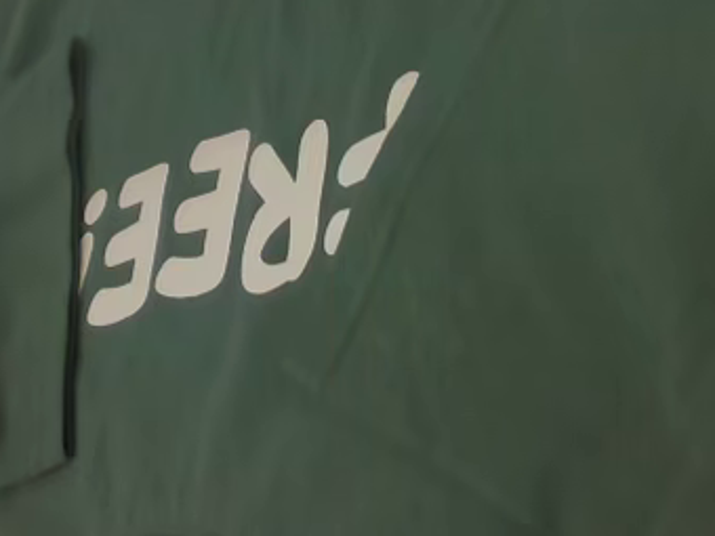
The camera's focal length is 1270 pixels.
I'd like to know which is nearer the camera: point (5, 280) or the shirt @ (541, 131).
the shirt @ (541, 131)
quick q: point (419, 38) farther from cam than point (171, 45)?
no
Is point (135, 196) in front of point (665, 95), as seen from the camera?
no
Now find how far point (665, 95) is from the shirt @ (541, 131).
approximately 0.034 m
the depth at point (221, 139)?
approximately 0.405 m
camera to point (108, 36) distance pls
approximately 0.490 m
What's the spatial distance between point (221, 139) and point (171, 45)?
approximately 0.063 m
